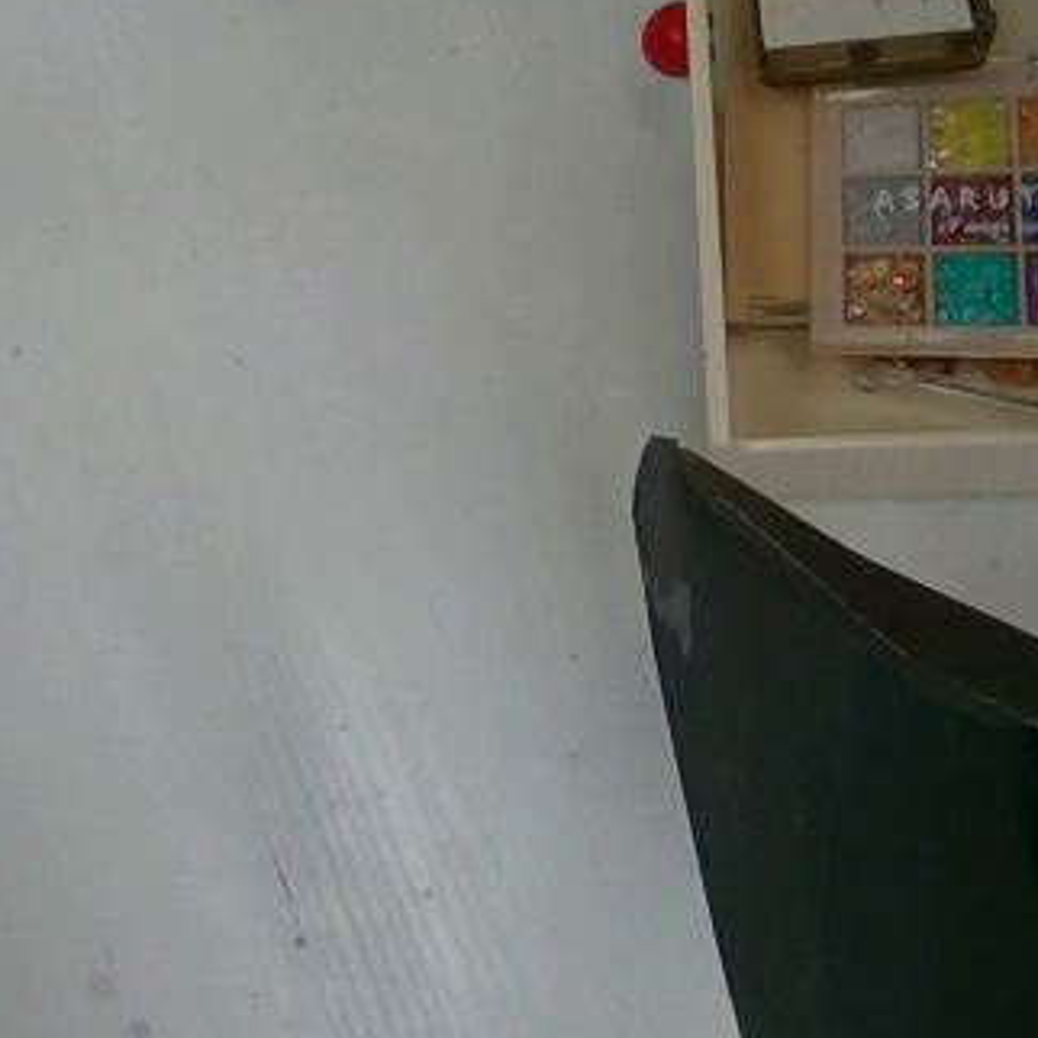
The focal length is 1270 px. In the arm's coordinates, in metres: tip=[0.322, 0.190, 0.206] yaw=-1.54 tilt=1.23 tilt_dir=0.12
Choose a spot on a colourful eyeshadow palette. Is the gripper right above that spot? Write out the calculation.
Colourful eyeshadow palette: pixel (978, 198)
Where the gripper would land: (503, 640)
Offset right in the image ≈ 0.118 m
Offset up in the image ≈ 0.091 m
Image right, in the arm's axes = (cos(yaw), sin(yaw)) = (cos(-1.54), sin(-1.54)) = (0.031, -1.000)
Image up, in the arm's axes = (-sin(yaw), cos(yaw)) = (1.000, 0.031)
Move = offset right × image right + offset up × image up = 0.118 × (0.031, -1.000) + 0.091 × (1.000, 0.031) = (0.095, -0.115) m
New position = tip + move = (0.322, 0.190) + (0.095, -0.115) = (0.417, 0.075) m
Distance to move = √(0.095² + (-0.115)²) = 0.149 m
Lined up (within 0.02 m)? 0.149 ≥ 0.02, so no
